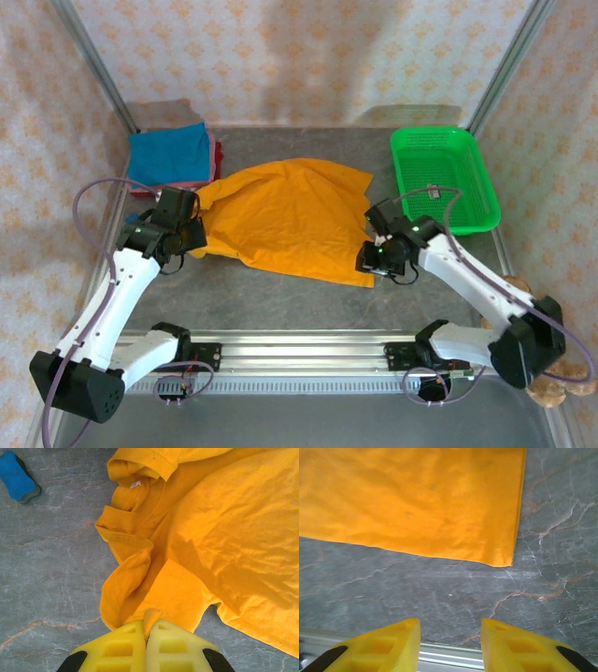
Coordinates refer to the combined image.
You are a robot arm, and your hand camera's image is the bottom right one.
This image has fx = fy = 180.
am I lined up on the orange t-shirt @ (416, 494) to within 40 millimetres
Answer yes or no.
No

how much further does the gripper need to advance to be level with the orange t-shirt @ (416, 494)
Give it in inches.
Around 4.8 inches

